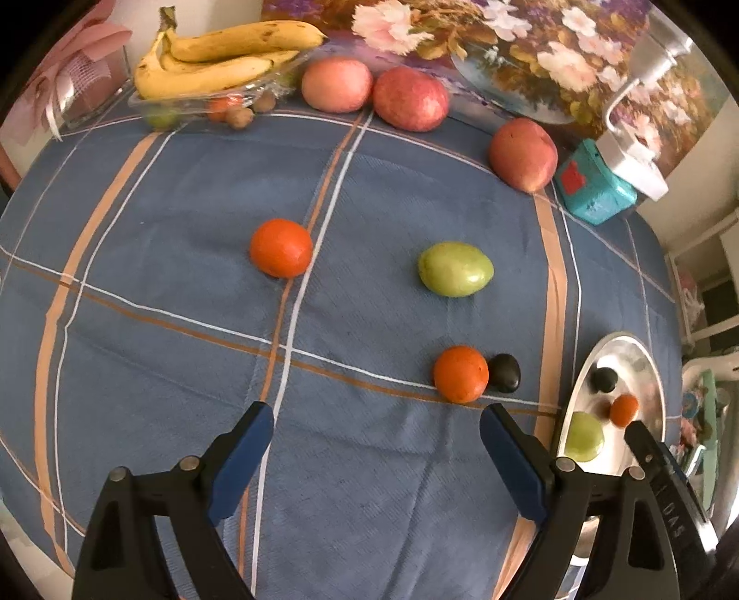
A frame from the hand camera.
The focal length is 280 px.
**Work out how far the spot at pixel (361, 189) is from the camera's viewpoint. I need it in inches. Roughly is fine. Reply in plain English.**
The picture puts the spot at pixel (361, 189) at a depth of 8 inches.

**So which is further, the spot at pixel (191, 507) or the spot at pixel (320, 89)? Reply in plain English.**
Comparing the spot at pixel (320, 89) and the spot at pixel (191, 507), the more distant object is the spot at pixel (320, 89).

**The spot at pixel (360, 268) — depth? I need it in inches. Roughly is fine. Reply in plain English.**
The range from the camera to the spot at pixel (360, 268) is 8 inches.

